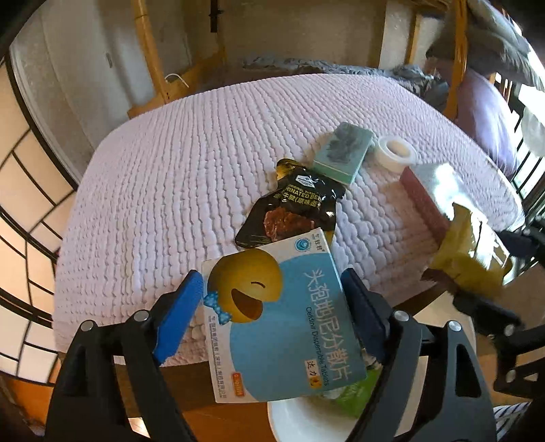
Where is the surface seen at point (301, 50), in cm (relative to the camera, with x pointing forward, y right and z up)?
(151.3, 28.9, 168.5)

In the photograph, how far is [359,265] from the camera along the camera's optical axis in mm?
122

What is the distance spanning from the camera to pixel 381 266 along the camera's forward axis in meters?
0.121

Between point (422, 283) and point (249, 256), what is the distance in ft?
0.389

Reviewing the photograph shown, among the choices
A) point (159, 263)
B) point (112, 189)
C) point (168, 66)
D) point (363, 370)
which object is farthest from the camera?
point (168, 66)

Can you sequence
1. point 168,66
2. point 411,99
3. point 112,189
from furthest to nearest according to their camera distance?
point 168,66 > point 411,99 > point 112,189

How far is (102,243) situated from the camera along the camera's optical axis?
0.140 metres

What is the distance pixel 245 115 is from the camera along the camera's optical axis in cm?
22.5

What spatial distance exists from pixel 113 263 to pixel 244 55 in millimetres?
2216

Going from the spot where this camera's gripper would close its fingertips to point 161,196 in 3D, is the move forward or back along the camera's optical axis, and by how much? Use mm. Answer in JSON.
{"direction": "forward", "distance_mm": 32}

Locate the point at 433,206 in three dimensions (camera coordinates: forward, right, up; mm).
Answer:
(124, 123, 12)

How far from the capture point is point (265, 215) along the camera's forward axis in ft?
0.463

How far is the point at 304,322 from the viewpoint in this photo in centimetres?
8.8

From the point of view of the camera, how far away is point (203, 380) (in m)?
0.092

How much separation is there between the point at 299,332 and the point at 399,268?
8.2cm

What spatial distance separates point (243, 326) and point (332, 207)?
0.307 feet

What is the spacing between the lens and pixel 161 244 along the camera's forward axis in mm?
136

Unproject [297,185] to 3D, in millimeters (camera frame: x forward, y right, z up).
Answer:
(145, 18, 26)

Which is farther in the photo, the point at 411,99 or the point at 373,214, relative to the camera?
the point at 411,99

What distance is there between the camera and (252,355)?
0.083 metres

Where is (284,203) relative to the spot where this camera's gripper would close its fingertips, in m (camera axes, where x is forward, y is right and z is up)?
(0.010, 0.009, 0.047)

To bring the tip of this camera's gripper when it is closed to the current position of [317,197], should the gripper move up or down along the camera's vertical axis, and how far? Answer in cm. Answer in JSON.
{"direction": "up", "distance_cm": 5.2}

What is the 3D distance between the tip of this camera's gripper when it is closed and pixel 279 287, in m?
0.030

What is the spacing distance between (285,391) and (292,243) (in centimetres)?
7.7

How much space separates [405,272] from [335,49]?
2.252 m

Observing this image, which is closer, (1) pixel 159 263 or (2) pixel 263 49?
(1) pixel 159 263

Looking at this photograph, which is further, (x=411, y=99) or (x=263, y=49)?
(x=263, y=49)
